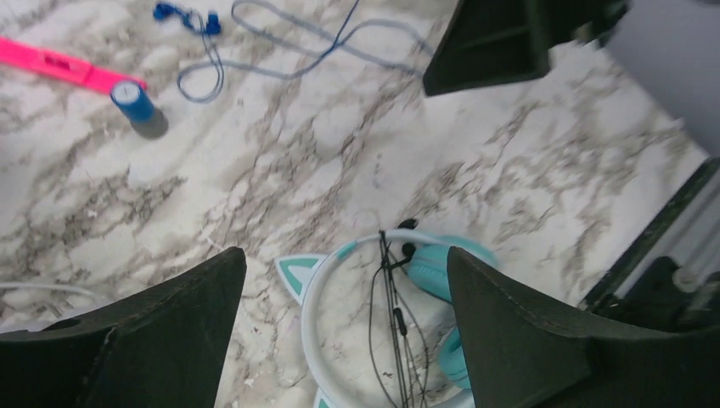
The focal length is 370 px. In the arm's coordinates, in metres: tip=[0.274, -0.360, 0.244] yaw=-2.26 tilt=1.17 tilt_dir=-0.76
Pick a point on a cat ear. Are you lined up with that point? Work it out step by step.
Cat ear: pixel (295, 267)
Going straight down, the gripper lands at: (320, 291)
Offset right in the image: about -0.023 m
Offset up in the image: about 0.022 m
Image right, in the arm's axes = (cos(yaw), sin(yaw)) = (cos(-2.26), sin(-2.26)) = (-0.636, -0.772)
Image up, in the arm's axes = (-sin(yaw), cos(yaw)) = (0.772, -0.636)
Move = offset right * image right + offset up * image up = -0.023 * (-0.636, -0.772) + 0.022 * (0.772, -0.636) = (0.032, 0.004) m
New position = tip + move = (0.274, -0.360) + (0.032, 0.004) = (0.306, -0.356) m
Distance to move = sqrt(0.032^2 + 0.004^2) = 0.032 m
Lined up (within 0.02 m)? 0.032 >= 0.02, so no
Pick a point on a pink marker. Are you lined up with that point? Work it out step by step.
Pink marker: pixel (38, 59)
Going straight down, the gripper lands at: (320, 291)
Offset right in the image: about -0.295 m
Offset up in the image: about 0.231 m
Image right, in the arm's axes = (cos(yaw), sin(yaw)) = (cos(-2.26), sin(-2.26)) = (-0.636, -0.772)
Image up, in the arm's axes = (-sin(yaw), cos(yaw)) = (0.772, -0.636)
Move = offset right * image right + offset up * image up = -0.295 * (-0.636, -0.772) + 0.231 * (0.772, -0.636) = (0.366, 0.081) m
New position = tip + move = (0.274, -0.360) + (0.366, 0.081) = (0.640, -0.279) m
Distance to move = sqrt(0.366^2 + 0.081^2) = 0.375 m
Lined up (within 0.02 m)? 0.375 >= 0.02, so no
